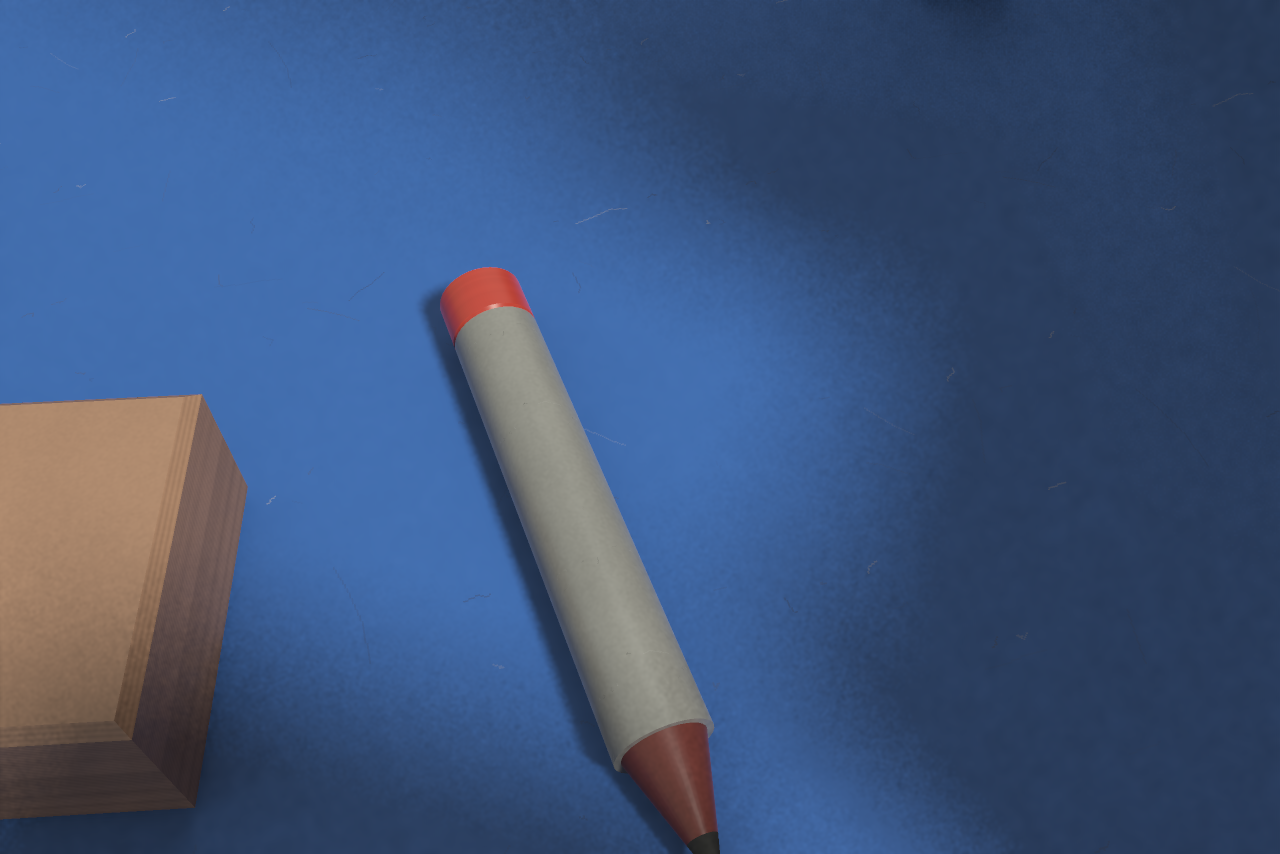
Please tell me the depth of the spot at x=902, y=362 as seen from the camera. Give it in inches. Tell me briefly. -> Maybe 9.1 in.
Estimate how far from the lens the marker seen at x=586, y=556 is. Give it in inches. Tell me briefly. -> Roughly 7.3 in from the viewpoint.
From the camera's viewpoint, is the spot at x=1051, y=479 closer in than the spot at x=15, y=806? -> No
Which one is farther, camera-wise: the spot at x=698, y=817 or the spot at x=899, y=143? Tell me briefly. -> The spot at x=899, y=143.
